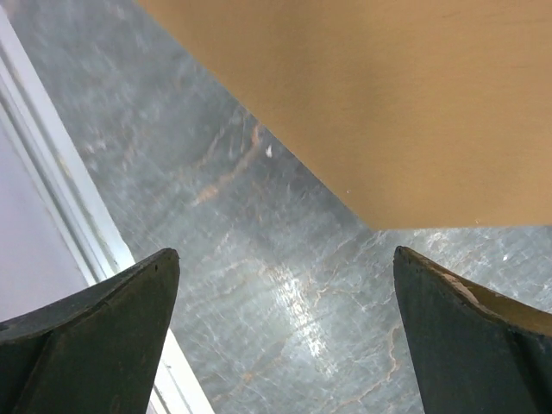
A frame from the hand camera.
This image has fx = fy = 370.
Q1. Is the board at (452, 95) or the point at (478, 141) the nearer one? Reply in plain English.
A1. The board at (452, 95) is closest.

Q2. Need depth of the point at (191, 123) from the camera. In millimeters, please. Reply in plain English.
A2. Roughly 397 millimetres from the viewpoint.

Q3. camera to the point at (498, 366) distance pls
In millimeters, please. Reply in plain English.
A3. It's roughly 73 millimetres from the lens.

Q4. Tell me the distance from the camera to the point at (130, 94). In millimeters, please. Reply in plain English.
A4. I'd estimate 396 millimetres.

Q5. How far would I have to move to get from the board at (452, 95) to the point at (478, 141) in a straight line (millimeters)? Reply in plain English.
A5. ~40 millimetres

Q6. I'm trying to figure out if the point at (127, 191) or the point at (336, 84) is closer to the camera. Which? Reply in plain English.
A6. The nearer one is the point at (336, 84).

